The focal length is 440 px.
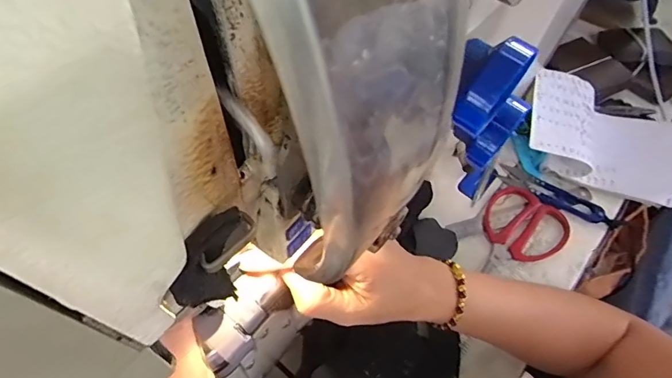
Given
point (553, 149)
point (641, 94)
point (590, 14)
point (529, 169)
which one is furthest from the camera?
point (590, 14)

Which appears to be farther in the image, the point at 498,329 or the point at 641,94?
the point at 641,94

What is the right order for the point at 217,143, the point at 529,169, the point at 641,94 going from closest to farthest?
the point at 217,143 < the point at 529,169 < the point at 641,94

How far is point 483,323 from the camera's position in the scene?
0.35 metres

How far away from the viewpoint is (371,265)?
0.25m

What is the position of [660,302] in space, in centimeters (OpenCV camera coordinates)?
(48.7, 17.0, 66.5)

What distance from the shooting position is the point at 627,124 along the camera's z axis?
0.56 meters

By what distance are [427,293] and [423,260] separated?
26mm

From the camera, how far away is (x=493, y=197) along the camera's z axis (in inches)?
20.52

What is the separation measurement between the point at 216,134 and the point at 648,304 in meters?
0.77

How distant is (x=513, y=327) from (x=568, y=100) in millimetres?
294

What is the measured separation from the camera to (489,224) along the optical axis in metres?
0.49

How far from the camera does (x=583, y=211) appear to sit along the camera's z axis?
500 millimetres

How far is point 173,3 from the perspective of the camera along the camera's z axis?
0.07 m

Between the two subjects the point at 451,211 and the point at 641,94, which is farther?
the point at 641,94

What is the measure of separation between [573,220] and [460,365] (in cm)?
21.5

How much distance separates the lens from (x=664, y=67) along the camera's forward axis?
655mm

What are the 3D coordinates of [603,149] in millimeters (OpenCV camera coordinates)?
(317, -47, 524)

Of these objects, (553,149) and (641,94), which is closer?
(553,149)

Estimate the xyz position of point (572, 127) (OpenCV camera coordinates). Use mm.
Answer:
(264, -69, 495)

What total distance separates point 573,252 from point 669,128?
22.2 centimetres

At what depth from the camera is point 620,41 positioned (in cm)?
67.7

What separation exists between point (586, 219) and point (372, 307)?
34.8 centimetres
